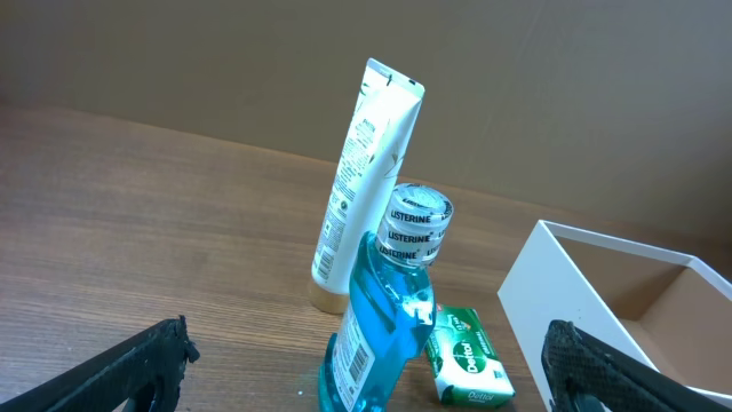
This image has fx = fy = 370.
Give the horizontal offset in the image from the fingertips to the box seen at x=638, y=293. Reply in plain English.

Close to 0.308 meters to the right.

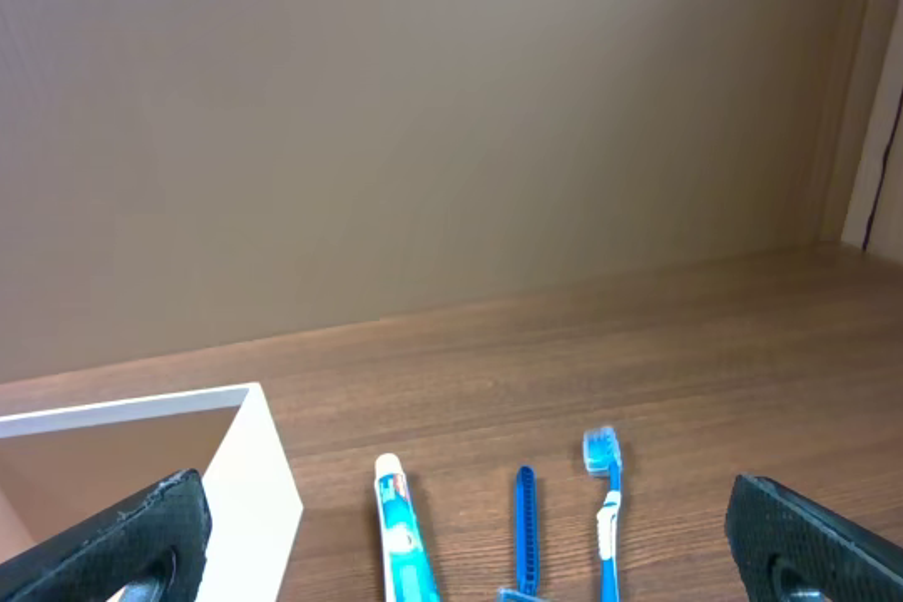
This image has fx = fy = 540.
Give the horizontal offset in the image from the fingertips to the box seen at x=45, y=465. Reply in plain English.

Close to 0.267 meters to the left.

